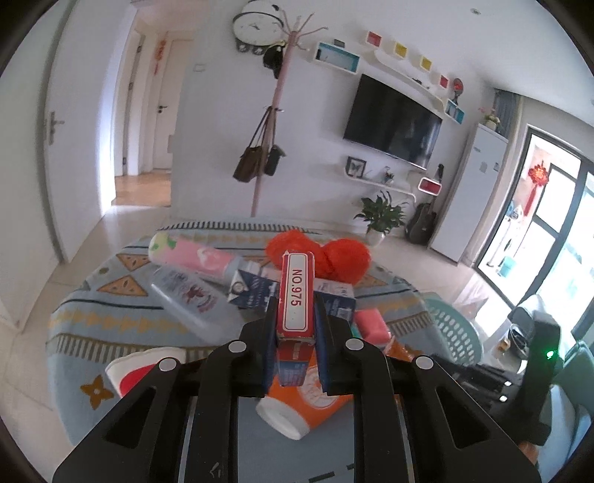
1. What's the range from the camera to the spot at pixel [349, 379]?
~2.5 inches
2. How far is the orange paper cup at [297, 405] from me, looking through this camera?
~6.0 inches
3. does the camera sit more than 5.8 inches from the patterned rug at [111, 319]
Yes
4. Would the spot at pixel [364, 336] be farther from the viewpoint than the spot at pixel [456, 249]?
No
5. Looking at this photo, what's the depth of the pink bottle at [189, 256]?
~11.0 inches
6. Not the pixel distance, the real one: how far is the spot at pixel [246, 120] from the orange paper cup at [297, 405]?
~67.8 inches
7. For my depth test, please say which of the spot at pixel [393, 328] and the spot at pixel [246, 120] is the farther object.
The spot at pixel [246, 120]
